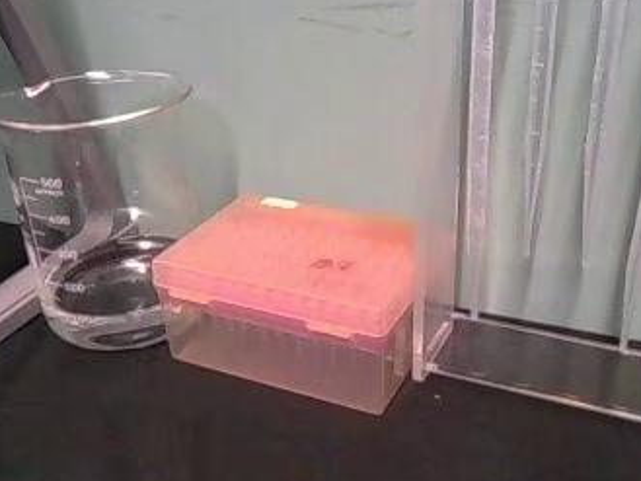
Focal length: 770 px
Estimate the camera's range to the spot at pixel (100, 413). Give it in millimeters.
338 millimeters
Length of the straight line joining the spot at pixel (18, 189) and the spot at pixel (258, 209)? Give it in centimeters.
11.3 centimeters
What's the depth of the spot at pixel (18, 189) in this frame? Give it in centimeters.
35.1 centimeters
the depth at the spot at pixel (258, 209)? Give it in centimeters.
39.5 centimeters
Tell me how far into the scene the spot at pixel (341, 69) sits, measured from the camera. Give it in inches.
14.8 inches
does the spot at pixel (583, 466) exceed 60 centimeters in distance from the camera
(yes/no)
no
